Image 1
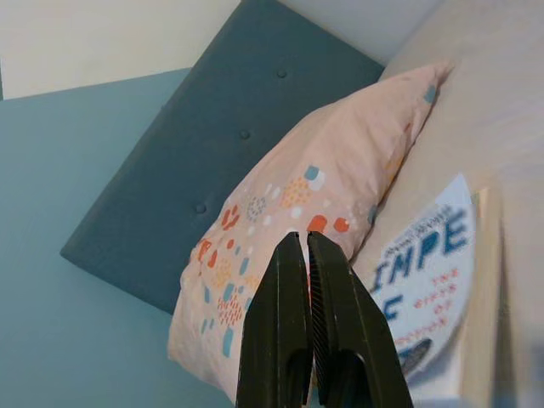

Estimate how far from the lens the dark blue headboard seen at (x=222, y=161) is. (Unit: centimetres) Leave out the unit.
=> 84.2
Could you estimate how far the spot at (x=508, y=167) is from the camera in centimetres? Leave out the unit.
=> 30.0
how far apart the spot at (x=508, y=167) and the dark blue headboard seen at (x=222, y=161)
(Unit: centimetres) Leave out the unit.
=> 63.7
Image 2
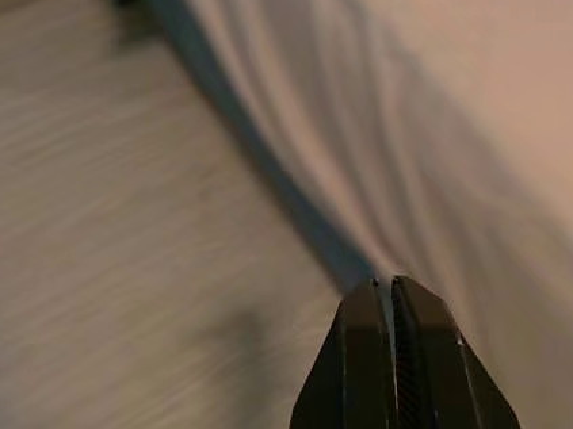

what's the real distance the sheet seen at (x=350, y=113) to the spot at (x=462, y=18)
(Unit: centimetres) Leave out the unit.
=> 9.9
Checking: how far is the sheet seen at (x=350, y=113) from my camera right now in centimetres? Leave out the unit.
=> 39.8
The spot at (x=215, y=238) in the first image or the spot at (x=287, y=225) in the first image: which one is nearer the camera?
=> spot at (x=287, y=225) in the first image
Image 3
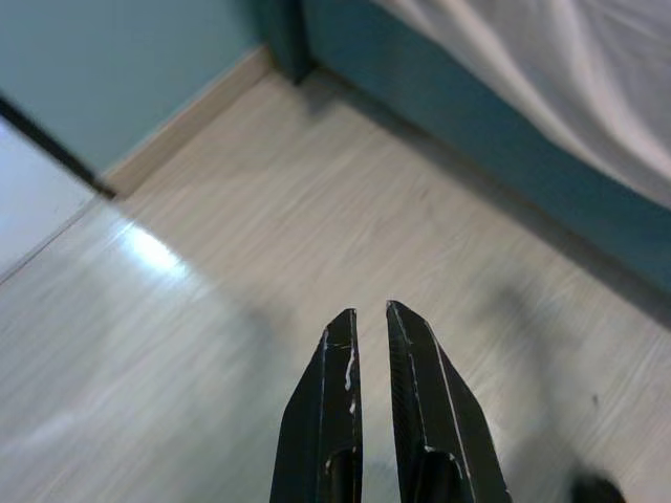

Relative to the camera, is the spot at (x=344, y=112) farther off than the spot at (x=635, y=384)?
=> Yes
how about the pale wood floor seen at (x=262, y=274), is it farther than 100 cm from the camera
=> No
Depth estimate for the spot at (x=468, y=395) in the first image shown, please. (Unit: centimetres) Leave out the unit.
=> 19.3
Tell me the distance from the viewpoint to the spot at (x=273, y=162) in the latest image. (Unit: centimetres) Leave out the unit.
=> 86.1
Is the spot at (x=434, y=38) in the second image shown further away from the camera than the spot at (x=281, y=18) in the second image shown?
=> No
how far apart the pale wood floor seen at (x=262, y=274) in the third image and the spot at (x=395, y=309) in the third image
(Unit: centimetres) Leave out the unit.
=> 67.6
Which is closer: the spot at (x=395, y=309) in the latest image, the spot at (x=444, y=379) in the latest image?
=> spot at (x=444, y=379) in the latest image
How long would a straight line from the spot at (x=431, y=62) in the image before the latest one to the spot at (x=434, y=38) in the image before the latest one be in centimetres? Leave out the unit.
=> 2.0
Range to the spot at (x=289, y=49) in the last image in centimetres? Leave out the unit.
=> 85.7
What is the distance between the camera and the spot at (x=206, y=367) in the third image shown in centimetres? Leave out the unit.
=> 69.9
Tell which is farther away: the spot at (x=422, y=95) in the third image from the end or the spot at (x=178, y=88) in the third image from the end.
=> spot at (x=178, y=88) in the third image from the end
